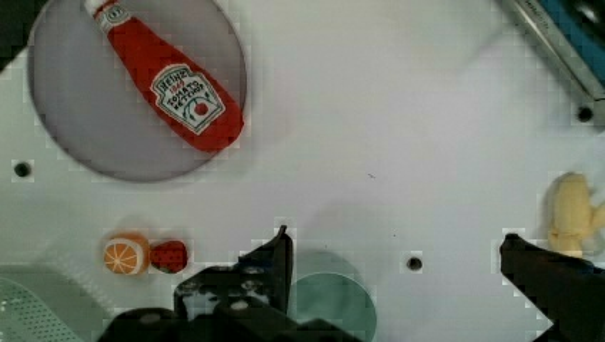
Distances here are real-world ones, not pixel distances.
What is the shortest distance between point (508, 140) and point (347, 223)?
21.6cm

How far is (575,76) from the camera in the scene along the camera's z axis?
48.5 centimetres

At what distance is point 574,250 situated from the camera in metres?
0.504

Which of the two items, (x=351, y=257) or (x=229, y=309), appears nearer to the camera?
(x=229, y=309)

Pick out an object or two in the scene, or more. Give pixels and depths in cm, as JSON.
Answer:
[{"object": "ketchup", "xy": [171, 89], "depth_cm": 45.5}, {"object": "plate", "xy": [86, 121], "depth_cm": 50.5}, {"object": "teal cup", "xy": [336, 299], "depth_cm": 51.2}]

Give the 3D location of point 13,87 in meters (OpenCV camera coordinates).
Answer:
(-0.345, -0.092, 0.513)

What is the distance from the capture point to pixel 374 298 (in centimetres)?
51.5

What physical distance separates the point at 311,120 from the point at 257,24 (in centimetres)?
12.4

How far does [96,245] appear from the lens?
1.725 feet

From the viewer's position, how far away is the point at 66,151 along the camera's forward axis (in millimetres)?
511

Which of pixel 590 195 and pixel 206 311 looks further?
pixel 590 195

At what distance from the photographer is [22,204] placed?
0.521 metres

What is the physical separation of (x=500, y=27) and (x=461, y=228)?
0.232 metres

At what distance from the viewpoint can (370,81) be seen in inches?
20.29

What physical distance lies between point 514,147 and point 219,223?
36.2cm

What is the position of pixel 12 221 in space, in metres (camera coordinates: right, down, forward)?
(-0.351, 0.065, 0.521)

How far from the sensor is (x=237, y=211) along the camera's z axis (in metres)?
0.521
